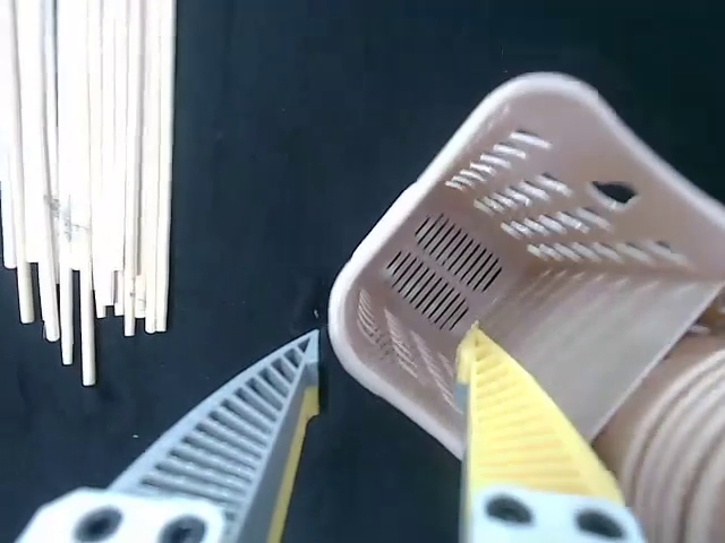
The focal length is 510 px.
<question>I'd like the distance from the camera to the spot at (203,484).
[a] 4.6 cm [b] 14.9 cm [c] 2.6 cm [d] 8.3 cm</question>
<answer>d</answer>
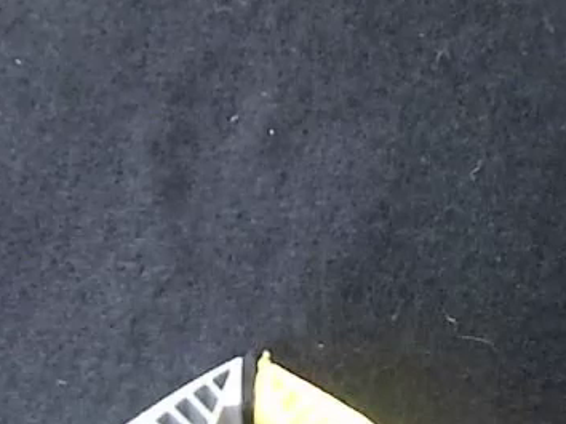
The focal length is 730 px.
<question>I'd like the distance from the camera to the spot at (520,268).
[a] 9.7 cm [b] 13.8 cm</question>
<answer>b</answer>
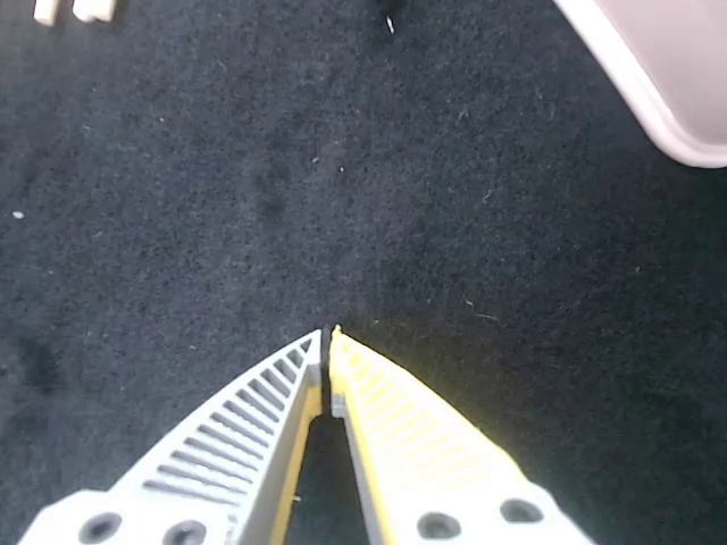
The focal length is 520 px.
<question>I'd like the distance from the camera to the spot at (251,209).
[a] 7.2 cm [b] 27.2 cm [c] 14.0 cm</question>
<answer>c</answer>
